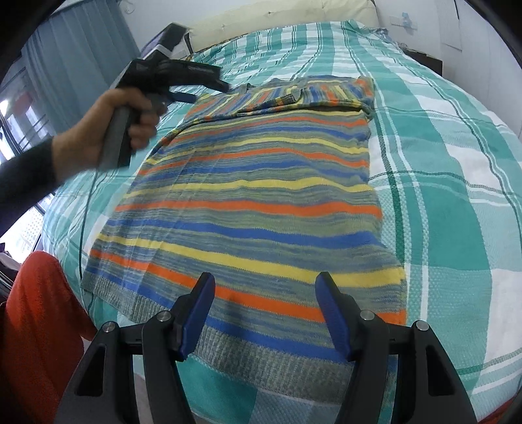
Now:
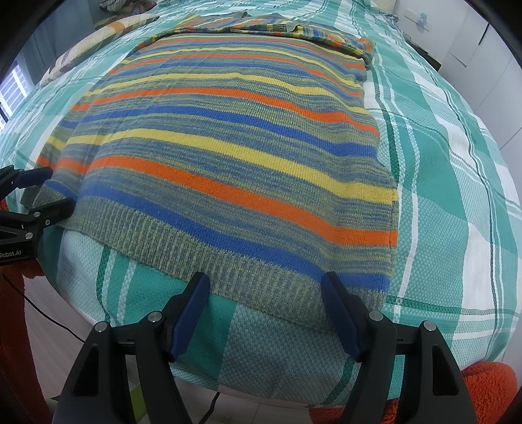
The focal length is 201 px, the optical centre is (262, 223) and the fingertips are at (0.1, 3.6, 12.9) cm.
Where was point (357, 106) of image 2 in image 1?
[356, 184]
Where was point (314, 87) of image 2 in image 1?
[311, 177]
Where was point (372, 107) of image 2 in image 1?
[377, 173]
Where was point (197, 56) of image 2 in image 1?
[210, 158]
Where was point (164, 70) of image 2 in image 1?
[184, 178]
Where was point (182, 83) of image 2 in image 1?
[199, 195]
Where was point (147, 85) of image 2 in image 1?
[172, 195]
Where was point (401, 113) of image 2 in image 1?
[408, 167]
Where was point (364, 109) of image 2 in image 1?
[364, 184]
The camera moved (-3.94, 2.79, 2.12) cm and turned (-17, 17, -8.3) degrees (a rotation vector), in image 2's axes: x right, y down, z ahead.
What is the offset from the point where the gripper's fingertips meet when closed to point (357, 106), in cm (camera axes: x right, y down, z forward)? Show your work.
Match in image 1: (356, 184)
Lens distortion: too large to triangulate
Depth by eye ≈ 13.5 cm
Right of the camera ≈ 8.0 cm
Down from the camera ≈ -9.9 cm
Offset = (right, down, depth) - fingertips = (8.0, -9.9, 13.5) - (0.1, 3.6, 12.9) = (7.9, -13.5, 0.6) cm
If I closed now, would that point be between the fingertips? no
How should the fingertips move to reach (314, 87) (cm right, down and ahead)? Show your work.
Match in image 1: (311, 177)
Lens distortion: too large to triangulate
Depth by eye ≈ 13.8 cm
Right of the camera ≈ 4.4 cm
Down from the camera ≈ -11.6 cm
Offset = (right, down, depth) - fingertips = (4.4, -11.6, 13.8) - (0.1, 3.6, 12.9) = (4.3, -15.2, 0.9) cm
If I closed now, would that point be between the fingertips? no
